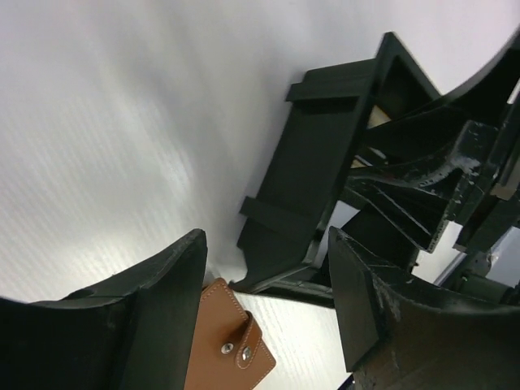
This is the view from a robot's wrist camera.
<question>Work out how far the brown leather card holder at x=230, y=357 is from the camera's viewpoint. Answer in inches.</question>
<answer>Approximately 9.3 inches</answer>
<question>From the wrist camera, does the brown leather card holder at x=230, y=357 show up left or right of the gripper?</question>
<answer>Left</answer>
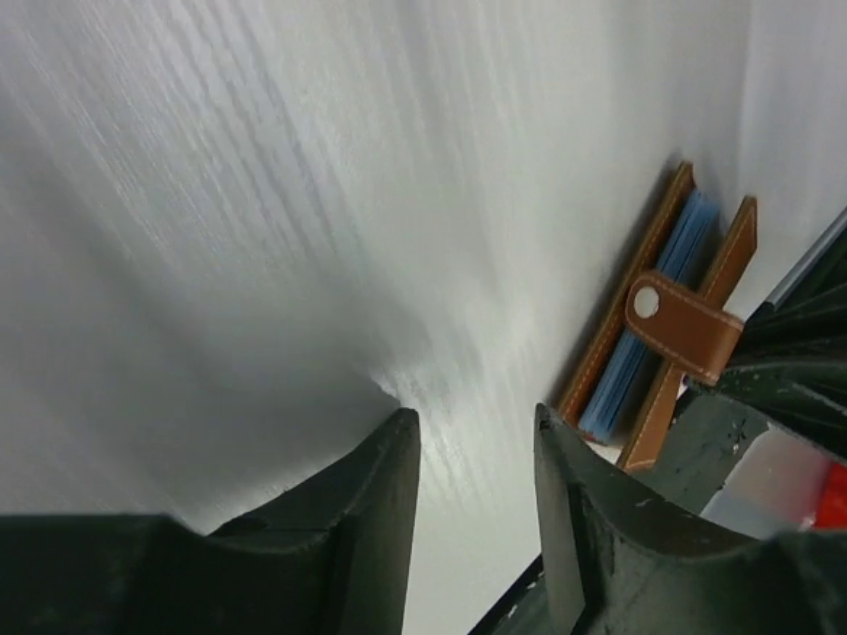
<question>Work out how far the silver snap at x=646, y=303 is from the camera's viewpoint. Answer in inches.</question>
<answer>Approximately 7.4 inches</answer>
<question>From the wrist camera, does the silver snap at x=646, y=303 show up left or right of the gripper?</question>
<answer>Right</answer>
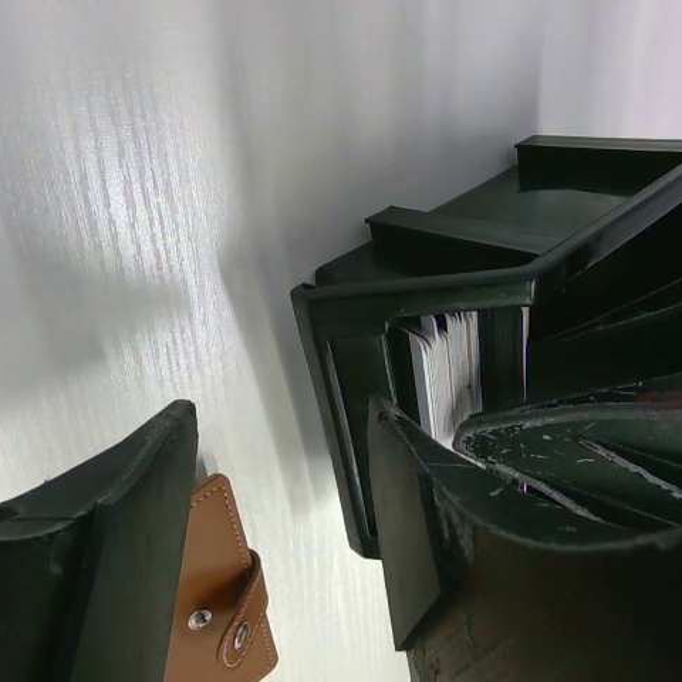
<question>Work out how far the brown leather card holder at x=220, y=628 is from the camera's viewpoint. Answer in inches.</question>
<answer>Approximately 7.9 inches</answer>
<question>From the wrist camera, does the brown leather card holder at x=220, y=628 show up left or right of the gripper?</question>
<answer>Left</answer>
